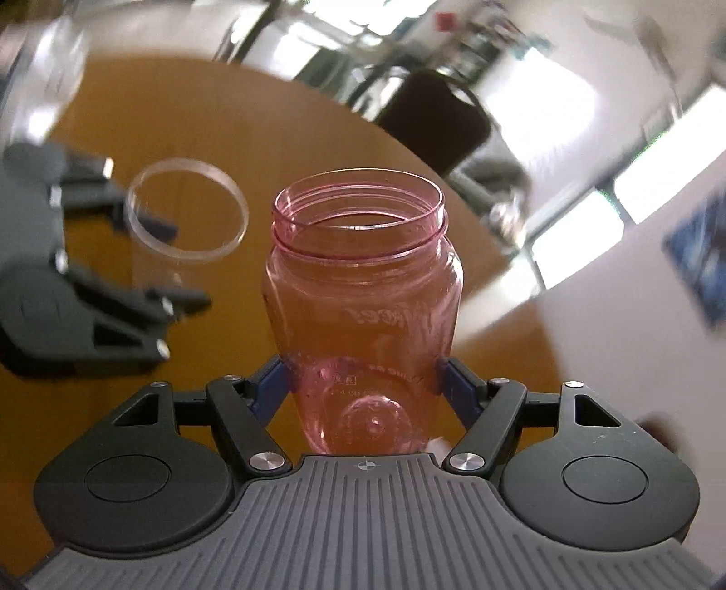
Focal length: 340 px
### ok so the spot at pixel 252,153 and the spot at pixel 486,251, which one is further away from the camera in this shot
The spot at pixel 486,251.

### Does the spot at pixel 474,293 lie beyond 100cm of the camera?
No.

### Camera-to-spot at pixel 493,34 range, in cm?
333cm.

